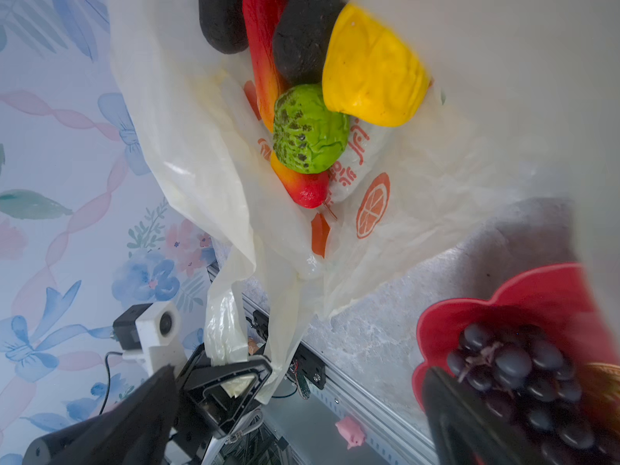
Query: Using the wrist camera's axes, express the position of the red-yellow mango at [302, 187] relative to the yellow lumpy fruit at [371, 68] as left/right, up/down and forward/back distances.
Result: 4.2 cm left; 5.1 cm down; 11.0 cm forward.
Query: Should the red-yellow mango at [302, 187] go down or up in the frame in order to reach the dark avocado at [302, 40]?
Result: Up.
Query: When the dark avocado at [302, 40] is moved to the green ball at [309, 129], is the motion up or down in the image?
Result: Down.
